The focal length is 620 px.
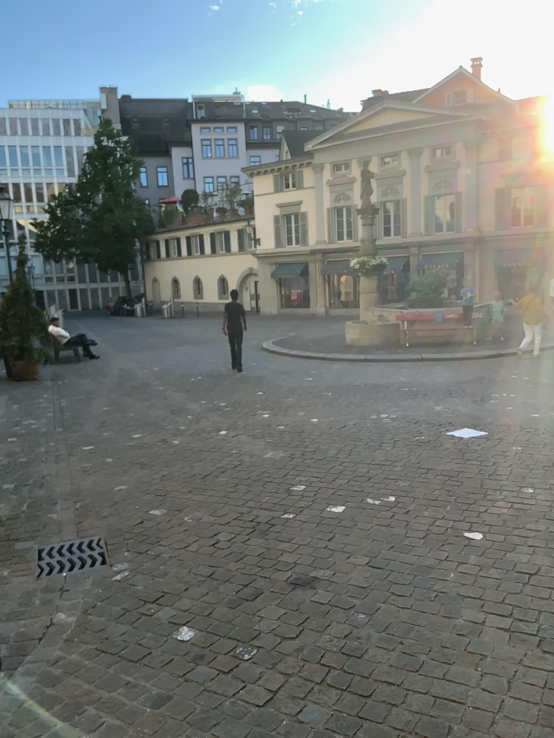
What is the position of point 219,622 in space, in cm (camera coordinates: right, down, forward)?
(-24, 109, 258)

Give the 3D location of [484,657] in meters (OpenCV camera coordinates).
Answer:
(0.76, 1.08, 2.26)

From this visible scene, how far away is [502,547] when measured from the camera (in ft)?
10.5

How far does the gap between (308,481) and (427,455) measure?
107 centimetres

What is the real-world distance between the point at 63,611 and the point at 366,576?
139 centimetres

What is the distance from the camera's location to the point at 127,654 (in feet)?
7.79

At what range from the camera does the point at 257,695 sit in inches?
82.6

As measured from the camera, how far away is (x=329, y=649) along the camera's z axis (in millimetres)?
2352

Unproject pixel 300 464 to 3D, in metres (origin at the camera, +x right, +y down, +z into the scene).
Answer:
(0.19, 0.82, 4.93)

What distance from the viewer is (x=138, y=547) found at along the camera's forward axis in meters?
3.45

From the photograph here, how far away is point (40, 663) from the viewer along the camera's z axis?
7.64ft

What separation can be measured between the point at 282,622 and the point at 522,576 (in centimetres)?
116

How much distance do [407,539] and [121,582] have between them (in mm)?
1508

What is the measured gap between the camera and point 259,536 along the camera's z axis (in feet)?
11.5

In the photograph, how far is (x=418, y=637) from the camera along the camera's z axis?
240cm

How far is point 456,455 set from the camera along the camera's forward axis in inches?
192
